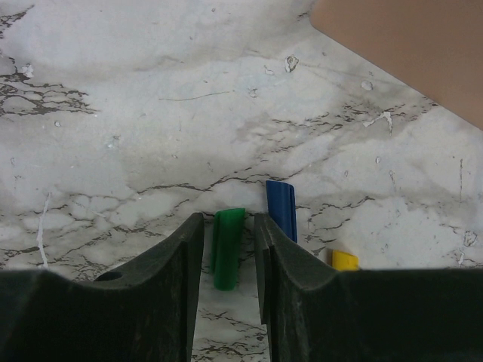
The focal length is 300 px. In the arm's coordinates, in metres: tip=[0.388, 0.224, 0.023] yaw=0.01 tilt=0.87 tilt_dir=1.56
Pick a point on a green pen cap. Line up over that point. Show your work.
Green pen cap: pixel (226, 253)
Where the gripper would land: (229, 218)
Error right in the picture: about -0.002 m
Error up in the picture: about -0.017 m
Picture right, in the arm's axes = (cos(yaw), sin(yaw)) = (cos(0.01), sin(0.01)) = (1.000, 0.010)
Picture up, in the arm's axes = (-sin(yaw), cos(yaw)) = (-0.010, 1.000)
Move = error right * picture right + error up * picture up = -0.002 * (1.000, 0.010) + (-0.017) * (-0.010, 1.000) = (-0.002, -0.017) m
New position = tip + move = (0.388, 0.224) + (-0.002, -0.017) = (0.386, 0.207) m
Distance to move = sqrt((-0.002)^2 + (-0.017)^2) = 0.017 m
Lined up to begin with (within 0.02 m)? 0.017 < 0.02, so yes
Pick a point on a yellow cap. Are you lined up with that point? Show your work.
Yellow cap: pixel (345, 261)
Where the gripper would land: (229, 218)
Error right in the picture: about 0.058 m
Error up in the picture: about -0.022 m
Picture right, in the arm's axes = (cos(yaw), sin(yaw)) = (cos(0.01), sin(0.01)) = (1.000, 0.010)
Picture up, in the arm's axes = (-sin(yaw), cos(yaw)) = (-0.010, 1.000)
Move = error right * picture right + error up * picture up = 0.058 * (1.000, 0.010) + (-0.022) * (-0.010, 1.000) = (0.058, -0.021) m
New position = tip + move = (0.388, 0.224) + (0.058, -0.021) = (0.446, 0.203) m
Distance to move = sqrt(0.058^2 + (-0.021)^2) = 0.062 m
Lined up (within 0.02 m)? 0.062 >= 0.02, so no
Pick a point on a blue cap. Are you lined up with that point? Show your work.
Blue cap: pixel (282, 207)
Where the gripper would land: (229, 218)
Error right in the picture: about 0.026 m
Error up in the picture: about 0.006 m
Picture right, in the arm's axes = (cos(yaw), sin(yaw)) = (cos(0.01), sin(0.01)) = (1.000, 0.010)
Picture up, in the arm's axes = (-sin(yaw), cos(yaw)) = (-0.010, 1.000)
Move = error right * picture right + error up * picture up = 0.026 * (1.000, 0.010) + 0.006 * (-0.010, 1.000) = (0.026, 0.006) m
New position = tip + move = (0.388, 0.224) + (0.026, 0.006) = (0.414, 0.230) m
Distance to move = sqrt(0.026^2 + 0.006^2) = 0.027 m
Lined up (within 0.02 m)? 0.027 >= 0.02, so no
